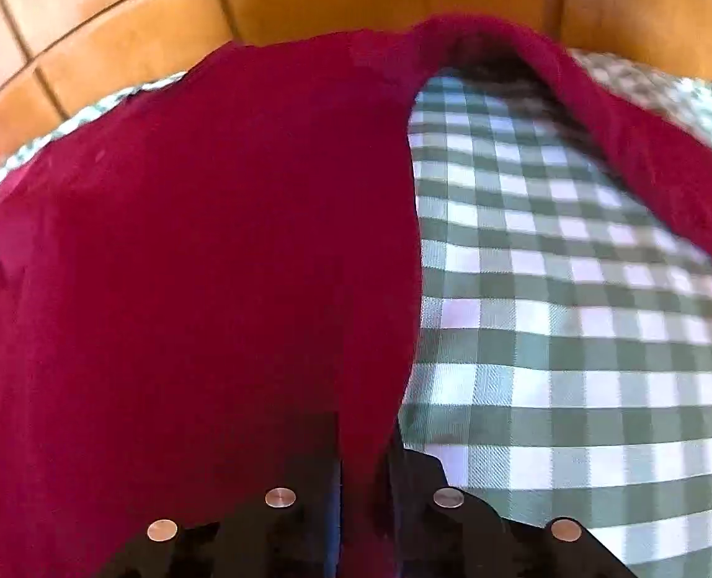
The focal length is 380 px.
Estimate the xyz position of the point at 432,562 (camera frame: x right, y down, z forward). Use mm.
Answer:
(15, 54, 62)

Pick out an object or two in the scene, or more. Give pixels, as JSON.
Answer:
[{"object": "checked cloth", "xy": [611, 352]}]

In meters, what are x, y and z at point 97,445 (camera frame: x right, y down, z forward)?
(-0.122, 0.069, 0.141)

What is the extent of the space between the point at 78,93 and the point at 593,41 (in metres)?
0.793

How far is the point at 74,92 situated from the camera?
48.7 centimetres

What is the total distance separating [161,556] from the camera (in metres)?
0.056

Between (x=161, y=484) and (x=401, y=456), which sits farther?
(x=161, y=484)

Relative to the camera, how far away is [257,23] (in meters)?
0.406

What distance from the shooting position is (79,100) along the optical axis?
1.650ft

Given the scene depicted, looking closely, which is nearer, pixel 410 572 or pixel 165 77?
pixel 410 572

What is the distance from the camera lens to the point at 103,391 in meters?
0.156

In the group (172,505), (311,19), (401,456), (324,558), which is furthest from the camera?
(311,19)

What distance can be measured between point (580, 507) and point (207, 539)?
13.3 centimetres

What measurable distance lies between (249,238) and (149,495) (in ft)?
0.429

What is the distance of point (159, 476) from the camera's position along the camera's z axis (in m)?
0.132

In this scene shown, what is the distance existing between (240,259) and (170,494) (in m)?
0.113

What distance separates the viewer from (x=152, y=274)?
19.0 centimetres

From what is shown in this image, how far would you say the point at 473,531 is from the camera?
2.51 inches
